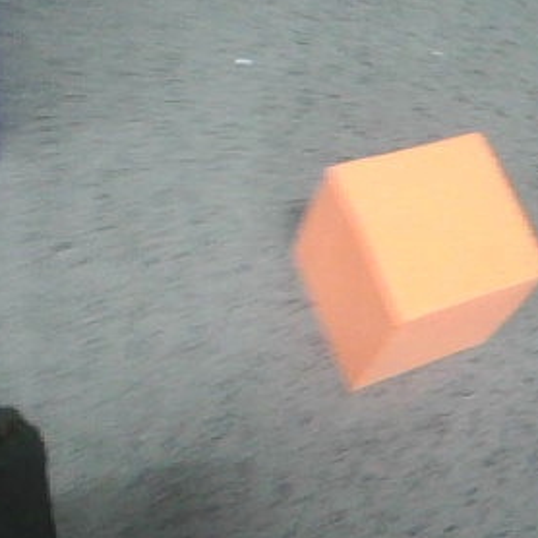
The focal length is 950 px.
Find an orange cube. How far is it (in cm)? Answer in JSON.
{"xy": [417, 248], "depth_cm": 30.2}
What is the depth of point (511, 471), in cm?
34.1
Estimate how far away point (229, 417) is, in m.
0.321
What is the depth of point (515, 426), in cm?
35.0
